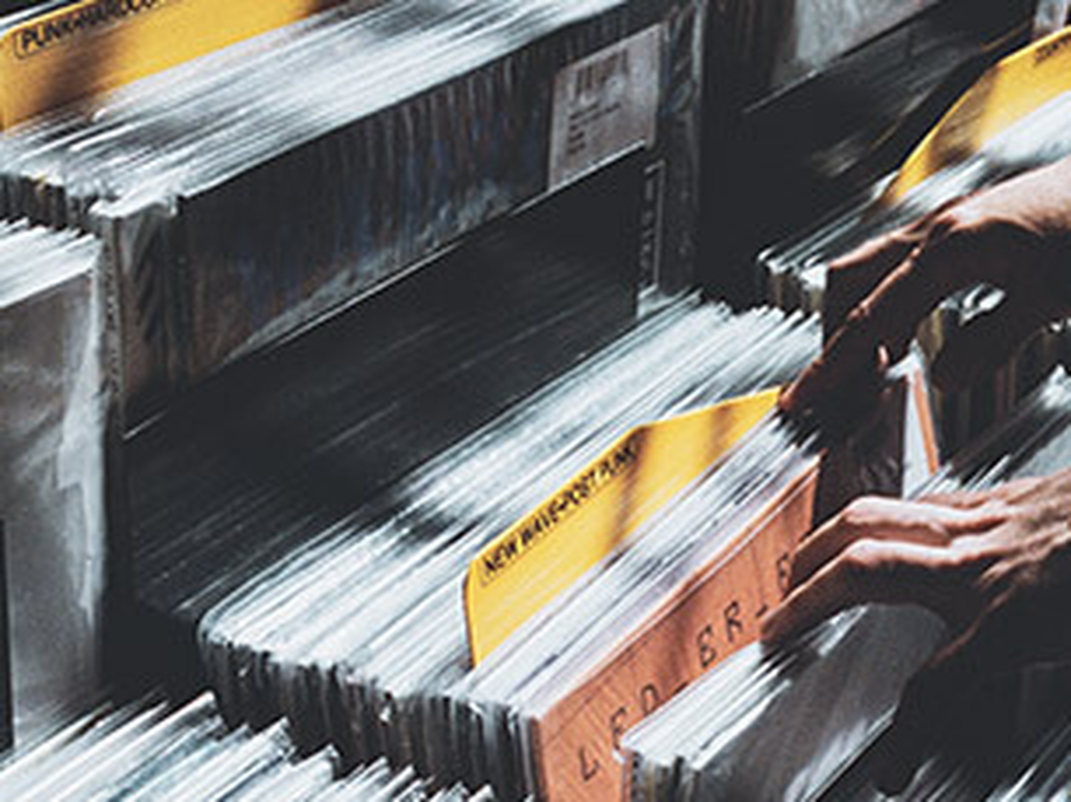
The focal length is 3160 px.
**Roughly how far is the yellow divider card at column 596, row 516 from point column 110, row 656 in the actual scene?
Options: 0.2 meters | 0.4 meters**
0.4 meters

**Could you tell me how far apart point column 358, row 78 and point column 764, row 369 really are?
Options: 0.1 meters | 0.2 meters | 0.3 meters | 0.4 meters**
0.4 meters

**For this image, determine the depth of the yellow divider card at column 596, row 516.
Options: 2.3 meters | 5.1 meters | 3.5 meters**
2.3 meters

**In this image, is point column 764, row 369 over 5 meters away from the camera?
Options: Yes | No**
No

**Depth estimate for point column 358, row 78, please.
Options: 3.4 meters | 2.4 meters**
2.4 meters

